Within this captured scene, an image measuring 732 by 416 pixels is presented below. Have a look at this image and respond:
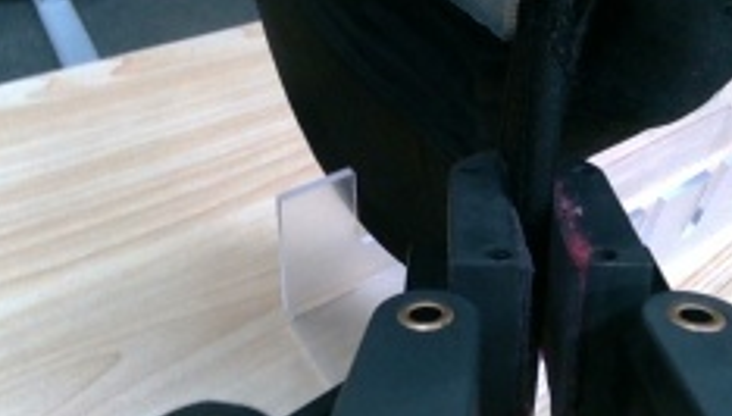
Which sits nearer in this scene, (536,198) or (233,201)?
(536,198)

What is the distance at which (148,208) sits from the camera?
0.305 m

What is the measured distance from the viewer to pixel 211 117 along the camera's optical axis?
0.348 metres

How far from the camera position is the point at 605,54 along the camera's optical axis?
9.0cm

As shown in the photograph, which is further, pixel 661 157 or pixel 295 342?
pixel 661 157

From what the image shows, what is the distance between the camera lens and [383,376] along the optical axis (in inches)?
2.54

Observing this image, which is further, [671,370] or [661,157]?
[661,157]

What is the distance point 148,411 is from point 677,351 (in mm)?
212

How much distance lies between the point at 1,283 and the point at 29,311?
0.019 metres

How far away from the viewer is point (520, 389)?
0.274 feet

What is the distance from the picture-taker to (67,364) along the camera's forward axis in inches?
9.97

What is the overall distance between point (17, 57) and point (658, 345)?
1.562m

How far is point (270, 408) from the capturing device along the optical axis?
244mm

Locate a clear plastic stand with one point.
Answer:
(330,251)

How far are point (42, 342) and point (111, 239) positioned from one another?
0.049 metres

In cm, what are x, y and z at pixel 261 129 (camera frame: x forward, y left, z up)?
(34.4, 5.1, 3.9)

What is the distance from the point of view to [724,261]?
0.970ft

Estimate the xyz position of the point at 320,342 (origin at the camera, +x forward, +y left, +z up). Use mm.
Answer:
(261, 16, -50)
